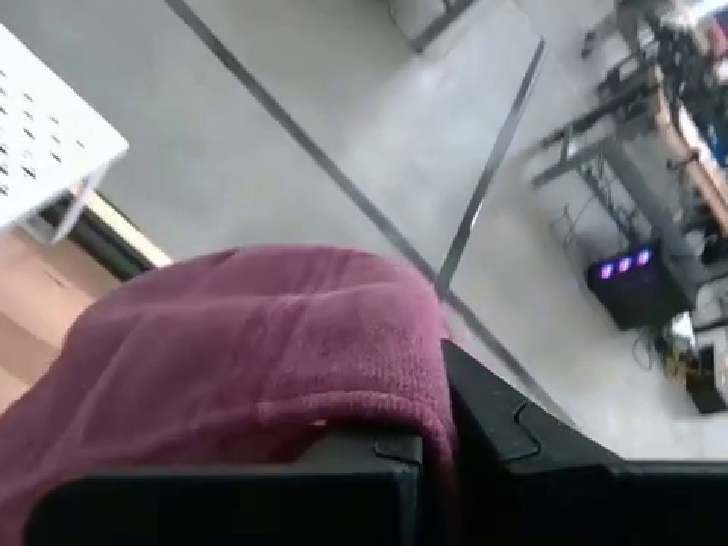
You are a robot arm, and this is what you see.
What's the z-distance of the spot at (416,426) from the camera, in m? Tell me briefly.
Around 0.07 meters.
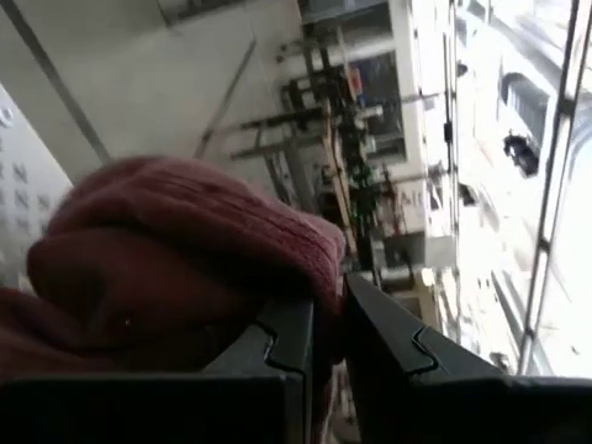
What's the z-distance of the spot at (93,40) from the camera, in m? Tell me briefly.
Around 1.78 meters.
